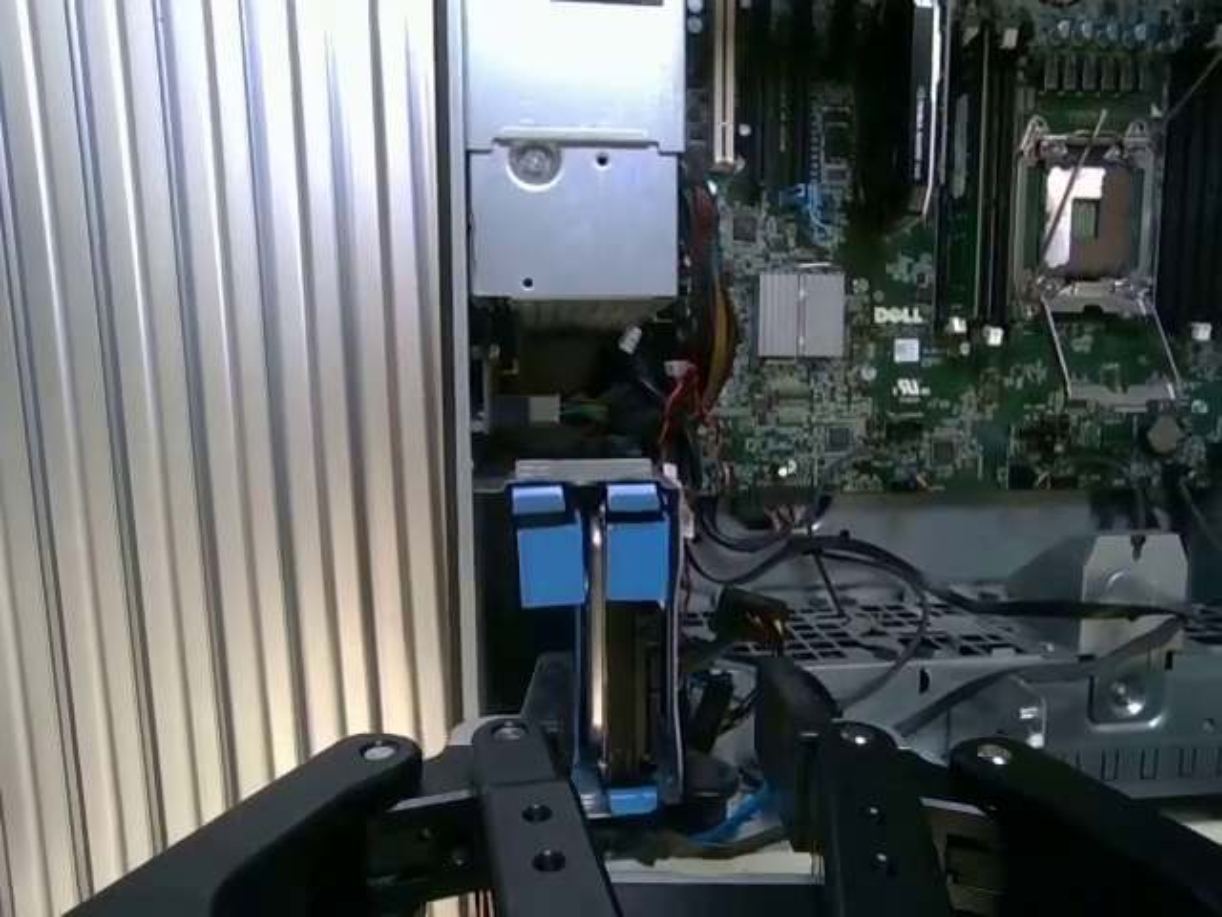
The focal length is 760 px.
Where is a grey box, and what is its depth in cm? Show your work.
Position in the image: (799, 306)
Edges: (757, 315), (844, 315)
Size in pixels = 844 - 757 = 87 px
Physical size: about 4.5 cm
Distance from the camera = focal length * physical size / size in pixels = 760 * 4.5 / 87 = 39.3 cm
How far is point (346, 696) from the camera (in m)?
0.408
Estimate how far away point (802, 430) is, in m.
0.390
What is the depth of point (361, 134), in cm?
37.8
